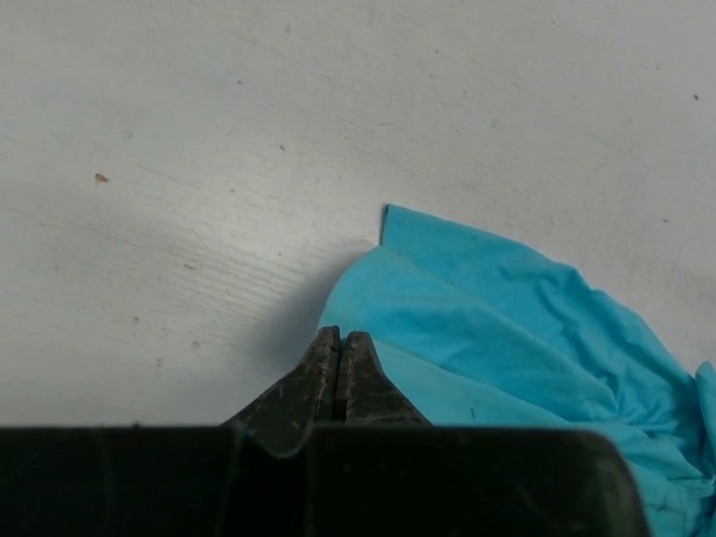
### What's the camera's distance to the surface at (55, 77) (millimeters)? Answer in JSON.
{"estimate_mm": 283}

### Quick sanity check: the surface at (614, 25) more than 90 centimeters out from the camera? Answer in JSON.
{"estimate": false}

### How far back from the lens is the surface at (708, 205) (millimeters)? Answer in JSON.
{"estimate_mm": 483}

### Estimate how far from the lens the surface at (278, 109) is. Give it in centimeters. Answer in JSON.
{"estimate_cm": 33.0}

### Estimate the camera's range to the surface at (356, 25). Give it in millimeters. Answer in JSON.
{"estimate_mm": 359}

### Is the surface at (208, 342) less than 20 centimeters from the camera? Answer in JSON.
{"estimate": false}

